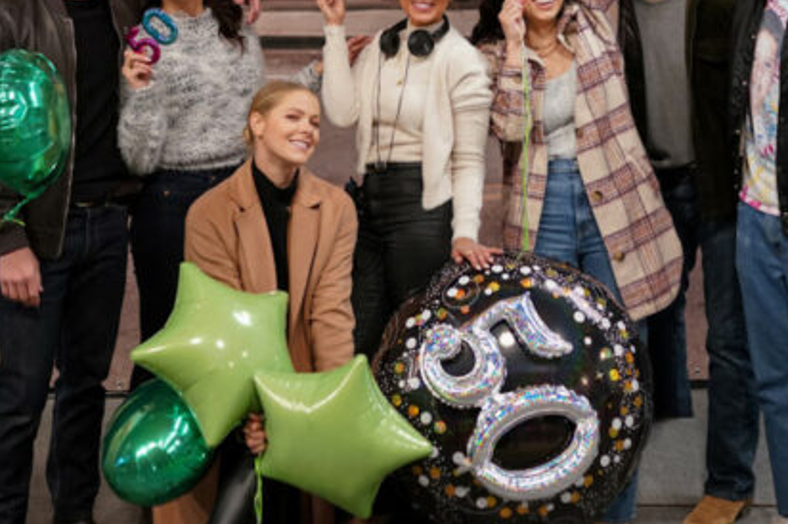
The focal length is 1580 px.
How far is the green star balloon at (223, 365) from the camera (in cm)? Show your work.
Endpoints: (285, 292), (184, 403)
True size ≈ 27.4 cm
Apparent size = √((285 - 184)² + (403 - 292)²) = 150 px
Distance from the camera = focal length × true size / apparent size = 1580 × 27.4 / 150 = 288.6 cm
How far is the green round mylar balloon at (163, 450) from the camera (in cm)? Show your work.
Endpoints: (119, 406), (188, 492)
True size ≈ 20.2 cm
Apparent size = √((188 - 119)² + (492 - 406)²) = 110 px
Distance from the camera = focal length × true size / apparent size = 1580 × 20.2 / 110 = 290.1 cm
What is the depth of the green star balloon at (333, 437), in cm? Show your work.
Endpoints: (262, 450), (434, 450)
True size ≈ 31.1 cm
Apparent size = 434 - 262 = 172 px
Distance from the camera = focal length × true size / apparent size = 1580 × 31.1 / 172 = 285.7 cm
